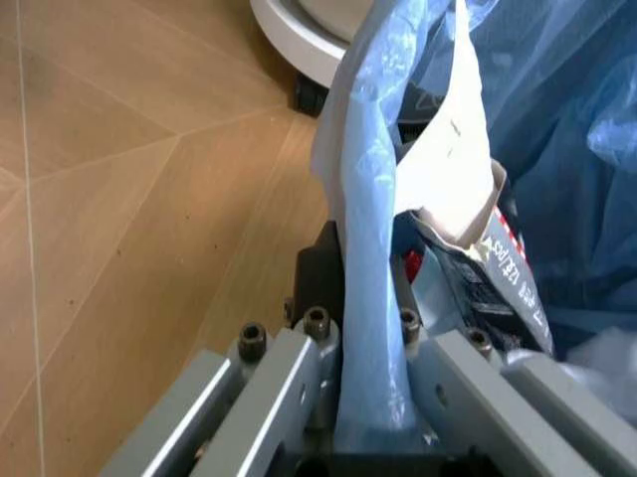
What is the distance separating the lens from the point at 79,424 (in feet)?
1.137

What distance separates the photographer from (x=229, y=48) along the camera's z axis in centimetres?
54.7

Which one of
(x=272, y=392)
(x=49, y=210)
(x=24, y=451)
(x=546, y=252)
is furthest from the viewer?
(x=49, y=210)

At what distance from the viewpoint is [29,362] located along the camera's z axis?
14.20 inches

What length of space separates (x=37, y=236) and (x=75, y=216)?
45 millimetres

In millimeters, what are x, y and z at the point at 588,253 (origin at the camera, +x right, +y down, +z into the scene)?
(156, 6, 182)

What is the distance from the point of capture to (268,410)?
65mm

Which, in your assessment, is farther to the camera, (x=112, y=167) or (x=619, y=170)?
(x=112, y=167)

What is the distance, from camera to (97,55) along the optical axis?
50.9 centimetres

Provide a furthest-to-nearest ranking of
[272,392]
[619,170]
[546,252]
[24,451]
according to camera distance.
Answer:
1. [24,451]
2. [546,252]
3. [619,170]
4. [272,392]

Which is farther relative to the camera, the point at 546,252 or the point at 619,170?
the point at 546,252

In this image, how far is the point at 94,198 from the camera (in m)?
0.431

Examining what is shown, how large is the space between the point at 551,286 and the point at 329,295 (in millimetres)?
188

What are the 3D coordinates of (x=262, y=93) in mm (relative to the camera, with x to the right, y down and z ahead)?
(-87, -178, 525)

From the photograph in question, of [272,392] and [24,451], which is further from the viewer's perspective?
[24,451]

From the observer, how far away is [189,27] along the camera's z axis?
55.1 centimetres

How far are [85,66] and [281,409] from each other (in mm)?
603

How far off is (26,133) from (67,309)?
218 mm

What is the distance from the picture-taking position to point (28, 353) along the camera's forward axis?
364 millimetres

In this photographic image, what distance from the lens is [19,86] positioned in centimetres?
47.4

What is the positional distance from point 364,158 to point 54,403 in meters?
0.424

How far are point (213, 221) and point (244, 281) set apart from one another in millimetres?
80

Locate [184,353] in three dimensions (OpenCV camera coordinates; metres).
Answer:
(-0.156, 0.102, 0.382)
